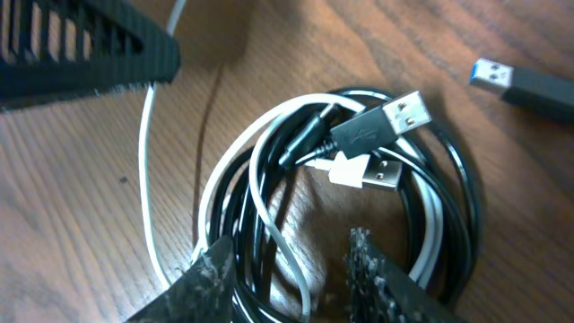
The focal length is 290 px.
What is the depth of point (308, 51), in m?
0.138
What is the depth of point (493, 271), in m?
0.105
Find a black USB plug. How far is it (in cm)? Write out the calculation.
Position in the image: (373, 129)
Endpoints: (336, 145), (425, 107)
Span in pixels = √((425 − 336)² + (145 − 107)²) = 97 px
True span ≈ 3.3 cm
Distance = focal length × true span / span in pixels = 290 × 3.3 / 97 = 9.9 cm
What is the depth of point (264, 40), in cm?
14.6
